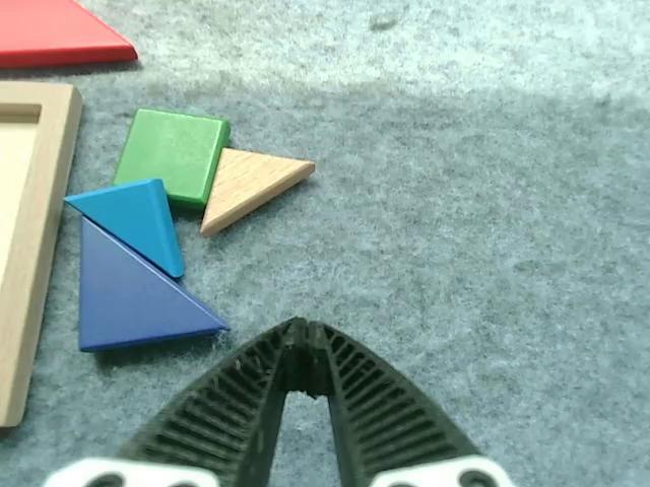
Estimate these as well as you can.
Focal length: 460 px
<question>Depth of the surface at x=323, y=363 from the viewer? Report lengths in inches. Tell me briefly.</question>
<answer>In camera coordinates, the surface at x=323, y=363 has a depth of 4.4 in.</answer>
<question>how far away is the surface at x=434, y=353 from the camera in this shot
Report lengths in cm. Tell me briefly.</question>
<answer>Measured from the camera, the surface at x=434, y=353 is 16.0 cm away.</answer>
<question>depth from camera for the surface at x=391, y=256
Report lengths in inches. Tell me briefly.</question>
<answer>From the viewpoint of this photo, the surface at x=391, y=256 is 6.7 in away.</answer>
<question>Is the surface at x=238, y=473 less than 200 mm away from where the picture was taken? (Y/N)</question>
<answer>Y</answer>
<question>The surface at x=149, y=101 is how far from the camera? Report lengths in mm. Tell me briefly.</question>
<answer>The surface at x=149, y=101 is at a depth of 184 mm.</answer>
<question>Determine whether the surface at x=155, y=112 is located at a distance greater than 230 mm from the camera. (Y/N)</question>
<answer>N</answer>
